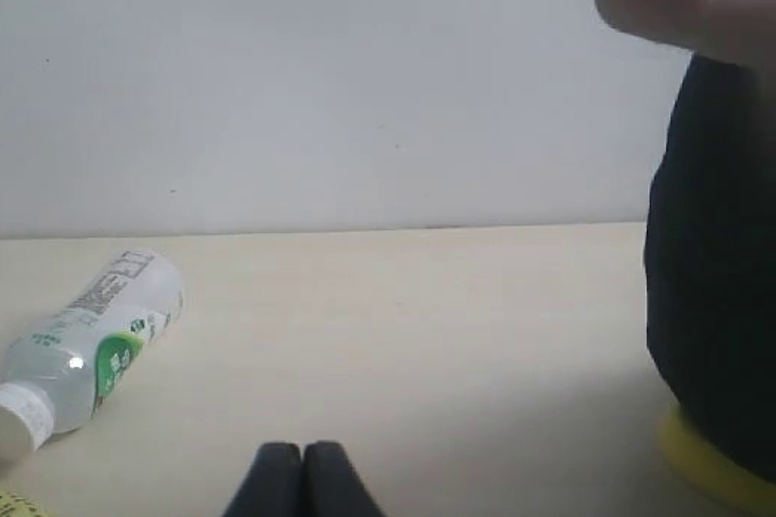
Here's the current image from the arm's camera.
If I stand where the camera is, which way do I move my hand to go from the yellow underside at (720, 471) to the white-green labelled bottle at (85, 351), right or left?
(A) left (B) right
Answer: (A)
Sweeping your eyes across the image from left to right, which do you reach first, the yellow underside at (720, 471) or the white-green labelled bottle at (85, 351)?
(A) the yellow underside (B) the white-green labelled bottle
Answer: (B)
